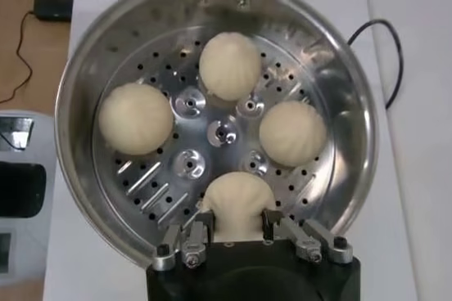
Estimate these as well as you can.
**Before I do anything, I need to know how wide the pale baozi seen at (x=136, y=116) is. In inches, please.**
around 2.7 in

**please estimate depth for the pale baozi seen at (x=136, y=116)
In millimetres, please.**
around 263 mm

